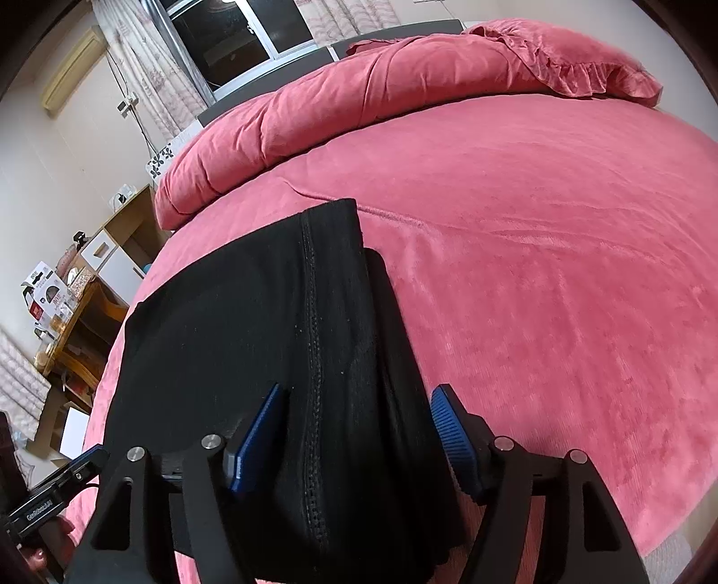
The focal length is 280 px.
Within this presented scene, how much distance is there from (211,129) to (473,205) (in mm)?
763

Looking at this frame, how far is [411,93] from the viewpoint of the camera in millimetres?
469

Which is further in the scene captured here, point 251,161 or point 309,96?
point 251,161

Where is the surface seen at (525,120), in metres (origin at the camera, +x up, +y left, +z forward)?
(0.317, -0.279, 0.307)

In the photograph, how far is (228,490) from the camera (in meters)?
0.06

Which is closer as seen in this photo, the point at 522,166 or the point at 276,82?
the point at 522,166

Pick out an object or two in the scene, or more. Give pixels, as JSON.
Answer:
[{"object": "frilled pillow", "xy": [579, 68]}]

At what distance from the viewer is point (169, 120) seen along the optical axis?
3.995 ft

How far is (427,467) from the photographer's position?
92 millimetres

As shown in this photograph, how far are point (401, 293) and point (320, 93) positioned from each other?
0.58m

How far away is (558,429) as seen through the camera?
10.0cm

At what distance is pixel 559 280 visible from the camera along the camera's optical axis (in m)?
0.14

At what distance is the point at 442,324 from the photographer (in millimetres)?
163

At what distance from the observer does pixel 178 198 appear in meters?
0.60

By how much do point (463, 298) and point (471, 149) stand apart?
245 millimetres

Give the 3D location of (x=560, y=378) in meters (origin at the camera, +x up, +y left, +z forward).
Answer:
(-0.035, -0.108, 0.113)

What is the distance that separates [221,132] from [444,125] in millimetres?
548

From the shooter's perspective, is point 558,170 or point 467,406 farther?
point 558,170
